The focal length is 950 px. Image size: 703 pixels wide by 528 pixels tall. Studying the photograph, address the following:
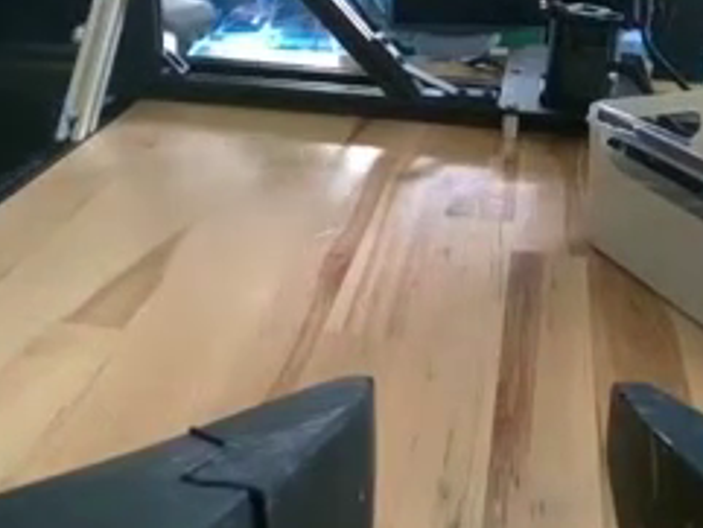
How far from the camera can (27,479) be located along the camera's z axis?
0.363 metres

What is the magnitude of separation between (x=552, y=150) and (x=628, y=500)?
633 mm

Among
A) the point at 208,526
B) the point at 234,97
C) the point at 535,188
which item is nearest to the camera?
the point at 208,526

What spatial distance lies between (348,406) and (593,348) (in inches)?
14.81

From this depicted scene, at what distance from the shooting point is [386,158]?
684mm

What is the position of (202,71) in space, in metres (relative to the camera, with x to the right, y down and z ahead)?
(-0.121, -0.159, 0.787)

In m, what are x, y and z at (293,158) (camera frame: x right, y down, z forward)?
(-0.040, -0.075, 0.680)

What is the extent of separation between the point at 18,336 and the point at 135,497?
0.415 m

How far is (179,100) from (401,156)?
0.209 metres

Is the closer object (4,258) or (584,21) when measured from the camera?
(4,258)

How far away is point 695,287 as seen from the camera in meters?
0.471

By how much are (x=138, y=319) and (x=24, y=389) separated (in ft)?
0.235

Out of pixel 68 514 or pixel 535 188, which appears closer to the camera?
pixel 68 514

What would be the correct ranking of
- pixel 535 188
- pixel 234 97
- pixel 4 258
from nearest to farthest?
pixel 4 258
pixel 535 188
pixel 234 97

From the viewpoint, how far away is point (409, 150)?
0.698 meters

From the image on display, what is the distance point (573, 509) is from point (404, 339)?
0.436 feet

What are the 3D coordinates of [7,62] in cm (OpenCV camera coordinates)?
(-26.6, -15.7, 74.8)

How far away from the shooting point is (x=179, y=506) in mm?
63

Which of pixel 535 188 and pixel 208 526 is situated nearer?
pixel 208 526

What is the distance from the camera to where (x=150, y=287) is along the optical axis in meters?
0.503

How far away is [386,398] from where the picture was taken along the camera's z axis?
16.40 inches

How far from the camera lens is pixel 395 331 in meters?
0.467

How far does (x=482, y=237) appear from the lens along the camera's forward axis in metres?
0.564
